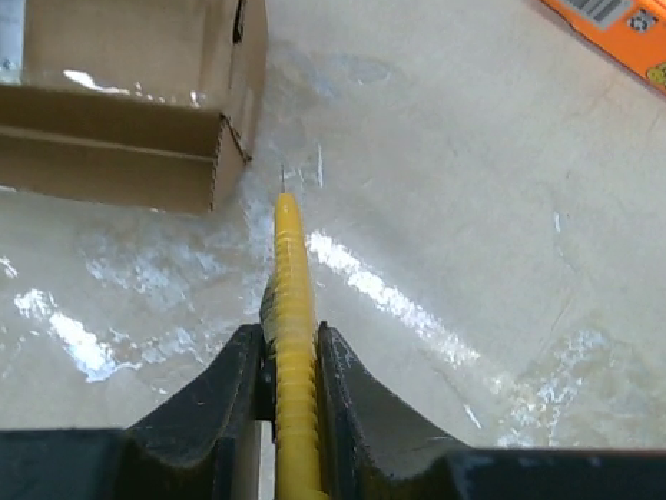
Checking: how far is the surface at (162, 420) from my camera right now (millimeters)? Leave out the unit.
83
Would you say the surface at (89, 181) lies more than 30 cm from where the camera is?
no
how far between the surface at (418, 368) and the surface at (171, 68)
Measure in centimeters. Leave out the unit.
16.7
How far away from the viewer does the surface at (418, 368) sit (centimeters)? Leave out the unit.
26.2
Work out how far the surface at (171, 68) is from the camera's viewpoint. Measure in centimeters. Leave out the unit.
18.8
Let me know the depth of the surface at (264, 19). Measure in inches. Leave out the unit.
9.2
